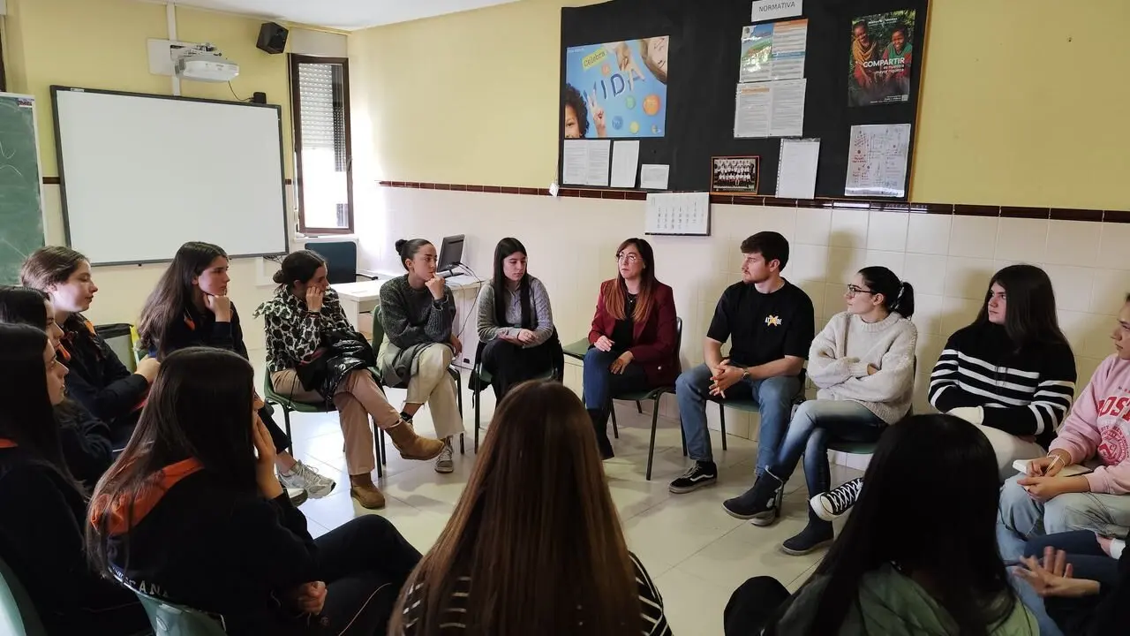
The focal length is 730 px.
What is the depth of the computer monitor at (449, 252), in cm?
485.4
